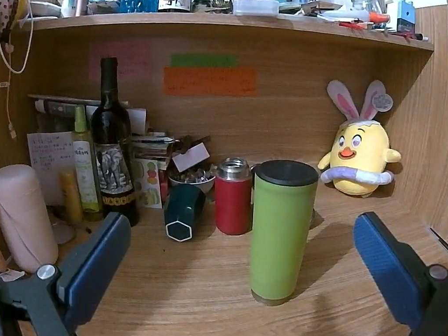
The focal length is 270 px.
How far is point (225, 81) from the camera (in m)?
0.598
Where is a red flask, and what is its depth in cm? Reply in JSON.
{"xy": [233, 197], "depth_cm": 42.7}
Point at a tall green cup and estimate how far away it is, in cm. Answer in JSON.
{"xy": [280, 231], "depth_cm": 26.2}
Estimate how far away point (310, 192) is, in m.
0.254
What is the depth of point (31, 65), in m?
0.375
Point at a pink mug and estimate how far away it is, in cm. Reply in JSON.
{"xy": [22, 218], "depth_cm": 25.1}
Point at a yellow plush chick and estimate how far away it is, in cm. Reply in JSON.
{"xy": [361, 161], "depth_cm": 54.7}
